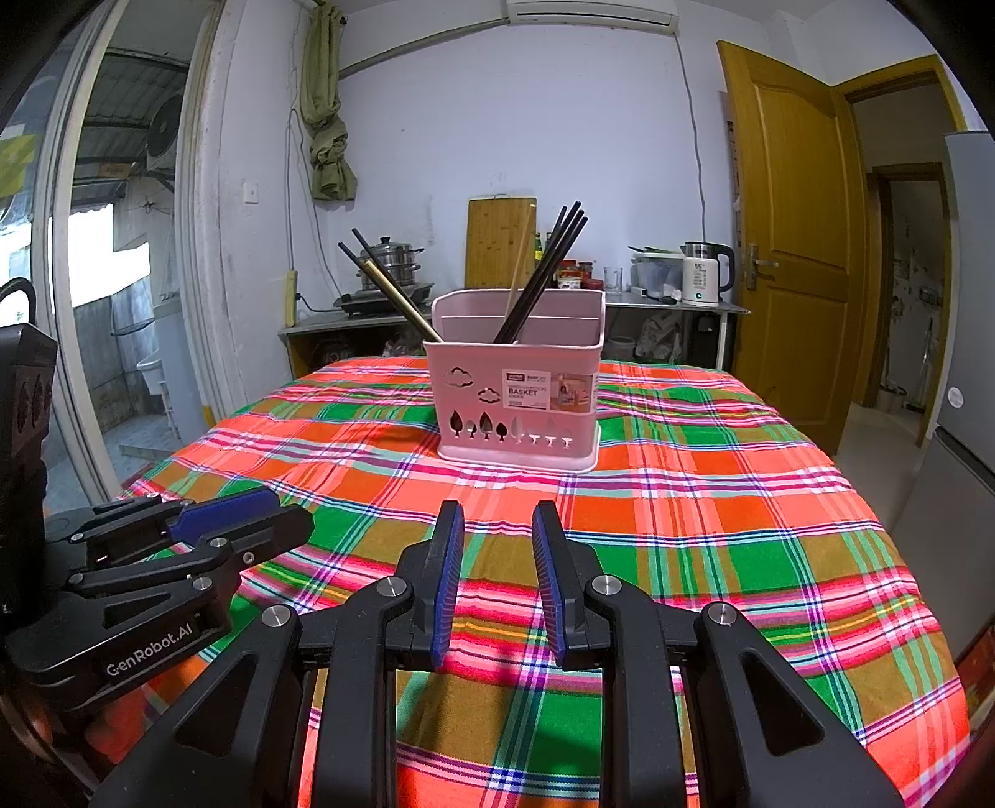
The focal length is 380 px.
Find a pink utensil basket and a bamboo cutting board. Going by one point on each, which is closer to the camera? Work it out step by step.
Pink utensil basket: at (520, 405), depth ≈ 31.1 cm
Bamboo cutting board: at (495, 222), depth ≈ 156.7 cm
Compare the depths: 31.1 < 156.7
Answer: pink utensil basket
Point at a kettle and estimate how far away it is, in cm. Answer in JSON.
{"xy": [699, 287], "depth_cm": 118.1}
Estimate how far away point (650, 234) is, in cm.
151.6
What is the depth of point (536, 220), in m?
1.57
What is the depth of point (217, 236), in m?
0.98
